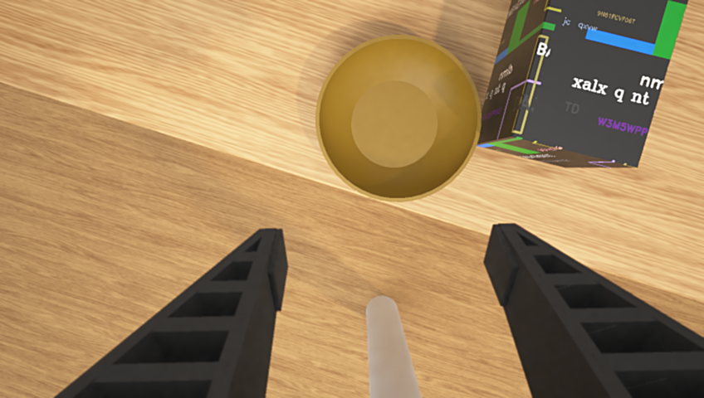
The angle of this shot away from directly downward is 4°.
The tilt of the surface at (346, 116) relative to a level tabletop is 40°.
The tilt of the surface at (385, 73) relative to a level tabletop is 41°.
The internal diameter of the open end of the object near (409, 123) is 0.13 metres.
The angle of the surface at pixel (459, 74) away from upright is 20°.
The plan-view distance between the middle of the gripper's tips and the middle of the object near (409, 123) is 0.07 metres.
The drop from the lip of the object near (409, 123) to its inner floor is 0.03 metres.
